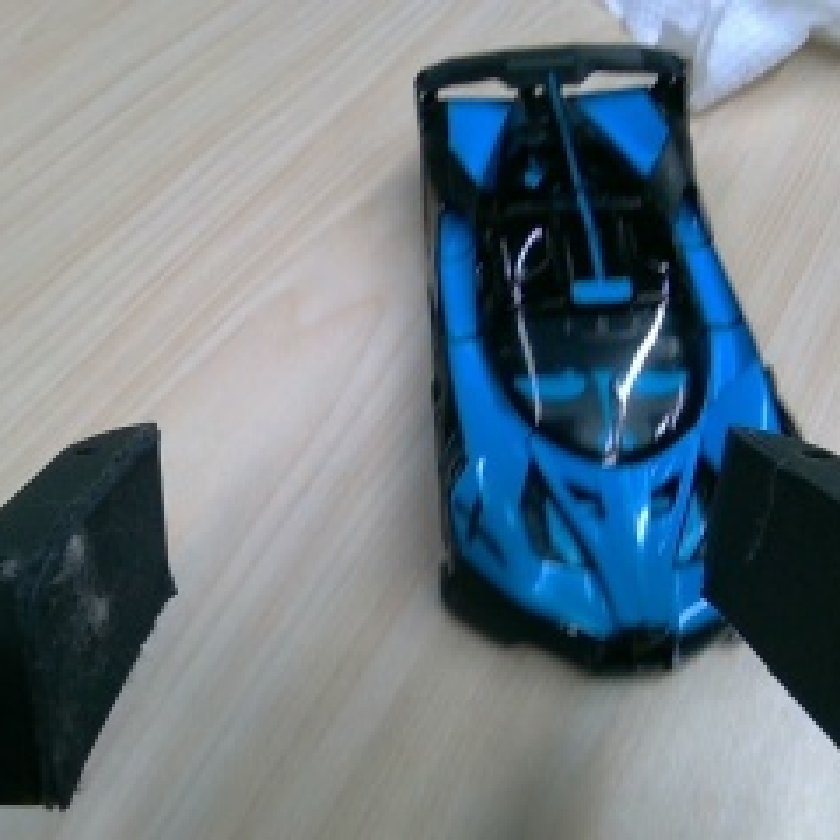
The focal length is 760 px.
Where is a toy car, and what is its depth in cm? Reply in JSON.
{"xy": [600, 376], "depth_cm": 14.9}
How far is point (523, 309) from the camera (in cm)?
15.7
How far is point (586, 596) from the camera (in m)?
0.14
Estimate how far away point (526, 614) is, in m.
0.14
